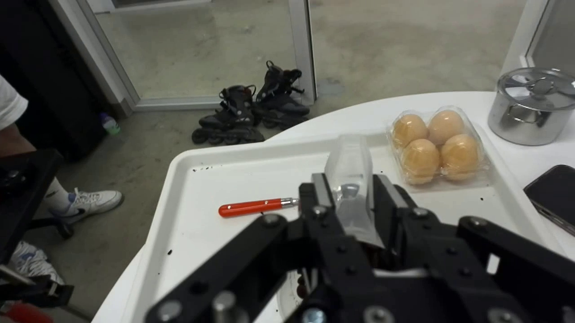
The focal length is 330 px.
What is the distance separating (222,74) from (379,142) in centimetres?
161.2

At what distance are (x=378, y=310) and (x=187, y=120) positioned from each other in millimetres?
1817

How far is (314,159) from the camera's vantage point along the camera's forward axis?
1.646 feet

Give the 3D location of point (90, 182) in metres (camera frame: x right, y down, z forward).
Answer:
(-0.934, 0.096, 1.572)

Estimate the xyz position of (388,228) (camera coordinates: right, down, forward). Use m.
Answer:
(0.044, 0.029, 0.143)

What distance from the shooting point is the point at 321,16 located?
8.205 ft

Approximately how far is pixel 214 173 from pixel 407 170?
0.29 meters

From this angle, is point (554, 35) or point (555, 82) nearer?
point (555, 82)

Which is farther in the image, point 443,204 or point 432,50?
point 432,50

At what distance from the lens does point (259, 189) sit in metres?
0.48

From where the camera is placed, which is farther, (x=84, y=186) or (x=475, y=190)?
(x=84, y=186)

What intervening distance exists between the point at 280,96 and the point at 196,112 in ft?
1.76

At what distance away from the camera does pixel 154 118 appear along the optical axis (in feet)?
6.06

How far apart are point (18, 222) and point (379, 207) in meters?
0.44

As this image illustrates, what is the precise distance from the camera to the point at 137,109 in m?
1.88

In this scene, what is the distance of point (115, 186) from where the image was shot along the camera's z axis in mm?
1529

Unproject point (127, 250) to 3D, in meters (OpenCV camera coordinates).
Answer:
(-0.625, 0.347, 1.291)

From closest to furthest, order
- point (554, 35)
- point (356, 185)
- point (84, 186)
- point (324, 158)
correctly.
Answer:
1. point (356, 185)
2. point (324, 158)
3. point (554, 35)
4. point (84, 186)

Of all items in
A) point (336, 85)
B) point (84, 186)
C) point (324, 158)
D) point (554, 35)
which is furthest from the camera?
point (336, 85)

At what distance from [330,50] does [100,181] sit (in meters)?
1.53

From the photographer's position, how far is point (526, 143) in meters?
0.46

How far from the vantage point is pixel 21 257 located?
3.946 ft

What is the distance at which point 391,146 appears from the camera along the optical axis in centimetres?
47.9
